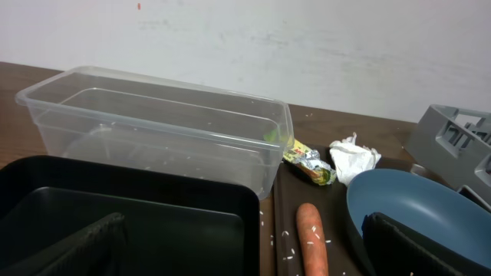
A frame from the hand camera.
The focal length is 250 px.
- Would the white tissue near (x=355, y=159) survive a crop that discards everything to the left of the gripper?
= yes
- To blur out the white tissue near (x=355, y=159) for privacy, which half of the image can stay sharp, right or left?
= left
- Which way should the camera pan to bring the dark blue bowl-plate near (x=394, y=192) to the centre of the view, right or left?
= right
